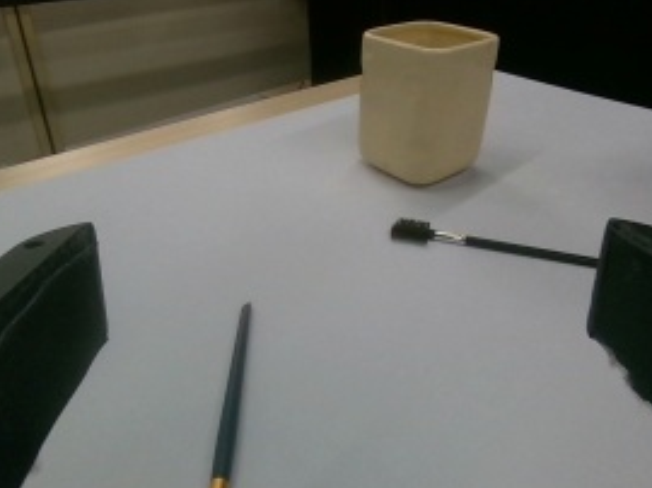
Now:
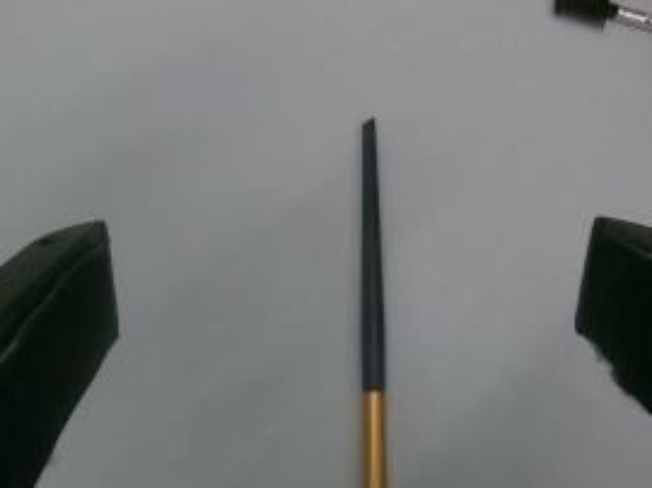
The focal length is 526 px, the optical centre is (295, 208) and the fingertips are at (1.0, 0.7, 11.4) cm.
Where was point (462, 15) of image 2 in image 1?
[324, 244]
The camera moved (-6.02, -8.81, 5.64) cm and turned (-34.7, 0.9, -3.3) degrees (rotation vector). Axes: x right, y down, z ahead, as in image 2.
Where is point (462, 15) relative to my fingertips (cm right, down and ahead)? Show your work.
In image 1: (324, 244)
Lens distortion: small
Corrected for the turn = (324, 244) rotated by (34.7, -0.9, 3.3) degrees = (327, -103)
Disparity in x = 327 − 462 = -135 px
Pixels from centre = 327 − 295 = 32 px
Depth = (focal length × move right − pixels from centre × move ahead) / disparity = (526 × (-6.02) − 32 × 5.64) / (-135) = (-3166.52 − 180.48) / (-135) = -3347 / (-135) = 24.8 cm
Right of the camera = (x − centre x) × depth / focal length = (462 − 295) × 24.8 / 526 = 7.9 cm
Down from the camera = (y − centre y) × depth / focal length = (15 − 208) × 24.8 / 526 = -9.1 cm
From the fingertips = (right, down, depth) − fingertips = (7.9, -9.1, 24.8) − (1.0, 0.7, 11.4) = (6.9, -9.8, 13.4) cm
Between the fingers? no
